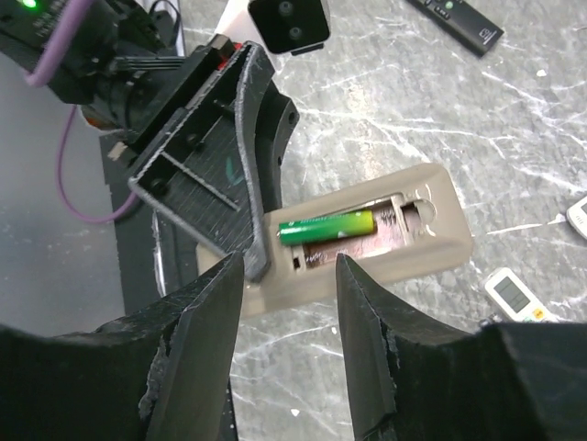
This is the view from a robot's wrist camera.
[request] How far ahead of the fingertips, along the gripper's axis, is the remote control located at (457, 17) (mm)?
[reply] The remote control located at (457, 17) is 385 millimetres ahead.
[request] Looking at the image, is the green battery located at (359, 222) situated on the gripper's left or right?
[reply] Looks like right.
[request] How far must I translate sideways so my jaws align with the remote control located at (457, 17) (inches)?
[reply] 7.6 inches right.
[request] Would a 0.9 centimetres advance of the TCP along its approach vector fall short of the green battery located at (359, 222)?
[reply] Yes
